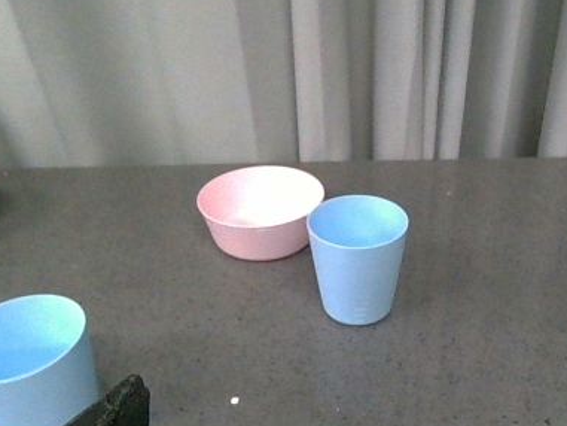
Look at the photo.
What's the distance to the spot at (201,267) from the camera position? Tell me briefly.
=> The spot at (201,267) is at a depth of 54.8cm.
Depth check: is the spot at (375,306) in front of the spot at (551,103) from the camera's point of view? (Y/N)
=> Y
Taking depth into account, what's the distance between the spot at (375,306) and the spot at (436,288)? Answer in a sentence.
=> The straight-line distance between the spot at (375,306) and the spot at (436,288) is 7.6cm.
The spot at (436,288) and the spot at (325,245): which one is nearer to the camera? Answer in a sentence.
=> Comparing the spot at (436,288) with the spot at (325,245), the nearer to the camera is the spot at (325,245).
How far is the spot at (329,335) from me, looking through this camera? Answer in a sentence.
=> The distance from the camera to the spot at (329,335) is 45.2cm.
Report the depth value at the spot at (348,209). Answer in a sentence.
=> The picture puts the spot at (348,209) at a depth of 48.1cm.
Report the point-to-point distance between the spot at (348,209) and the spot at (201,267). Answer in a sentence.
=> Measured in 3D, the distance from the spot at (348,209) to the spot at (201,267) is 15.3cm.
